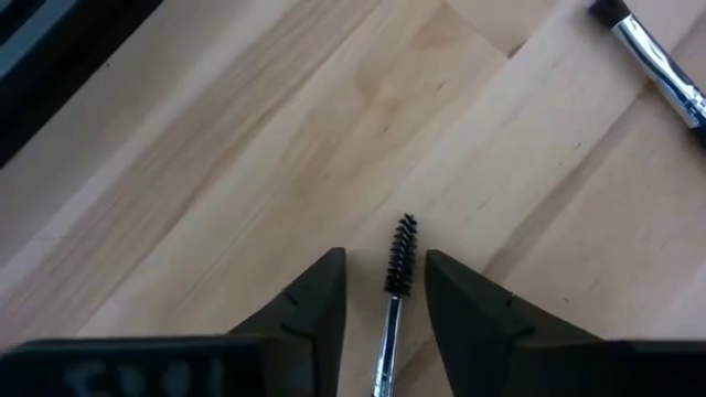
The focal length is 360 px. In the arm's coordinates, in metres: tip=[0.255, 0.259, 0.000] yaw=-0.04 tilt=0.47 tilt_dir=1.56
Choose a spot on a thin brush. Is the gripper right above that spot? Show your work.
Thin brush: pixel (682, 89)
Where the gripper would land: (389, 263)
Gap right in the picture ≈ 0.078 m
Gap up in the picture ≈ 0.047 m
Picture right, in the arm's axes = (cos(yaw), sin(yaw)) = (cos(-0.04), sin(-0.04)) = (0.999, -0.040)
Picture up, in the arm's axes = (-sin(yaw), cos(yaw)) = (0.040, 0.999)
Move = gap right * picture right + gap up * picture up = 0.078 * (0.999, -0.040) + 0.047 * (0.040, 0.999) = (0.080, 0.044) m
Target = tip + move = (0.255, 0.259) + (0.080, 0.044) = (0.335, 0.303) m
Length of the move = sqrt(0.080^2 + 0.044^2) = 0.091 m
Lined up (within 0.02 m)? 0.091 >= 0.02, so no
